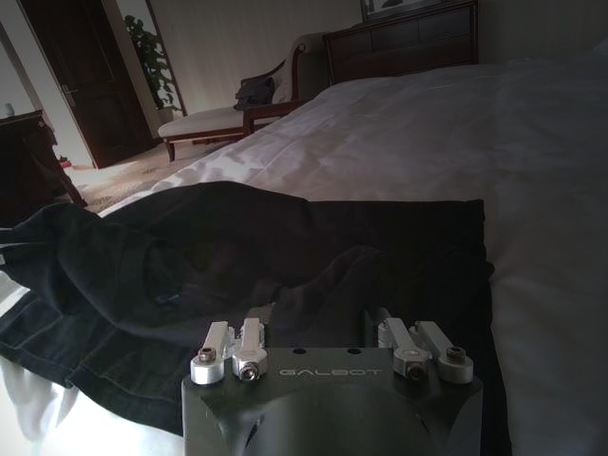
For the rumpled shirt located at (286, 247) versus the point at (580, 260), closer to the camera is the point at (580, 260).
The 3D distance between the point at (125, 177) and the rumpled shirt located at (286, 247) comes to 387cm.
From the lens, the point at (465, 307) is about 28cm away.
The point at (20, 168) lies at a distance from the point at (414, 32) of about 329cm.
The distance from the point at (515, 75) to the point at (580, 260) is 91cm.
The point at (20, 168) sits 299cm from the camera.
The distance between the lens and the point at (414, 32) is 277cm.
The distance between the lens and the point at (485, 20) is 294cm.
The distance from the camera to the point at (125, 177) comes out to 381cm.
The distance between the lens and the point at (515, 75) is 101cm.
